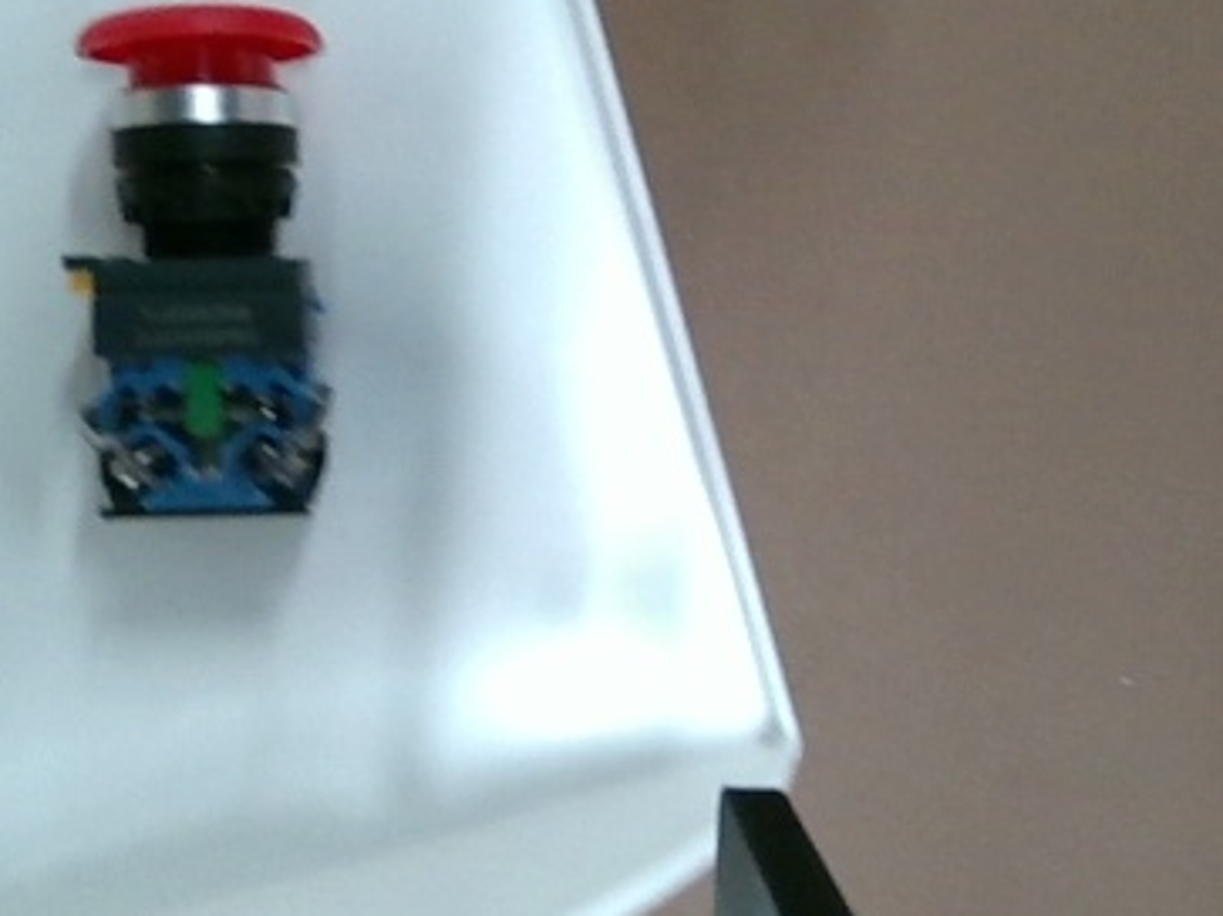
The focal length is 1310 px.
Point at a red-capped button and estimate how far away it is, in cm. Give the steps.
Location: (173, 45)
Opposite edges: (79, 45), (321, 45)
Apparent size = 321 - 79 = 242 px
Physical size: about 3.9 cm
Depth = focal length * physical size / apparent size = 1310 * 3.9 / 242 = 21.1 cm
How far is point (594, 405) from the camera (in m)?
0.241
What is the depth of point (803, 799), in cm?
36.8
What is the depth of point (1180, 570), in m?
0.368
